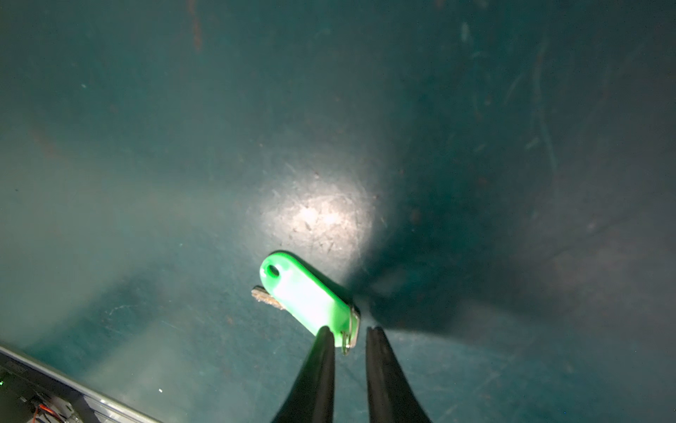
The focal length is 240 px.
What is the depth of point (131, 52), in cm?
8.8
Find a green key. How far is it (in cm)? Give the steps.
Location: (294, 287)
Edges: (262, 262), (356, 339)
Apparent span = sqrt((356 - 262)^2 + (339 - 262)^2) = 122 px
Physical span ≈ 5.2 cm
Distance = focal length * physical span / apparent span = 240 * 5.2 / 122 = 10.2 cm
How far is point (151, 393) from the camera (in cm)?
20.7
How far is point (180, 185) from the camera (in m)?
0.105
